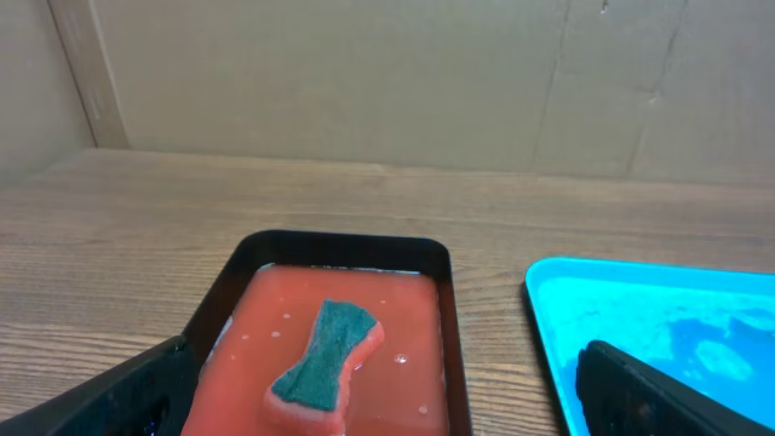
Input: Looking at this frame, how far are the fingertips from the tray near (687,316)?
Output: Around 14.2 inches.
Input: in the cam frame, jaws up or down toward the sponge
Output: Down.
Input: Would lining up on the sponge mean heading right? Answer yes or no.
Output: No.
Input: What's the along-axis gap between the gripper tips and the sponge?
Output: Around 3.7 inches.
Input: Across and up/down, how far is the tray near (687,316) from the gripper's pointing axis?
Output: Right: 10.3 inches; down: 6.0 inches.
